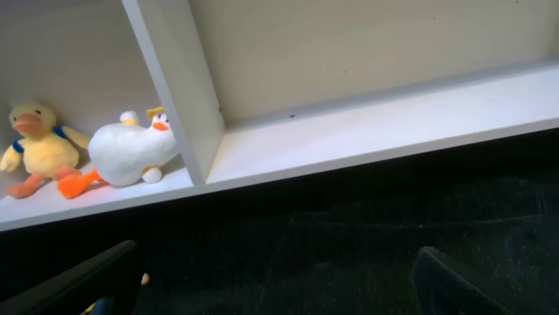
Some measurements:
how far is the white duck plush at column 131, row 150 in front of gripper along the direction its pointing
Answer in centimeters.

22.3

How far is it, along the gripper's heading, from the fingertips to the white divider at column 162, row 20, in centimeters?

24.5

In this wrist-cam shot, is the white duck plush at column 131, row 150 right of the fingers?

nope

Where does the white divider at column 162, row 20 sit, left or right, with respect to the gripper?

left

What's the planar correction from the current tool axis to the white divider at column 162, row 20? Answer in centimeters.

left 12.2; up 6.2

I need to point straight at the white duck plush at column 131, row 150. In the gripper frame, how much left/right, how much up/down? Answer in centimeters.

left 17.6; down 7.4

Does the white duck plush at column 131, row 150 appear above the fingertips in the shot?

yep

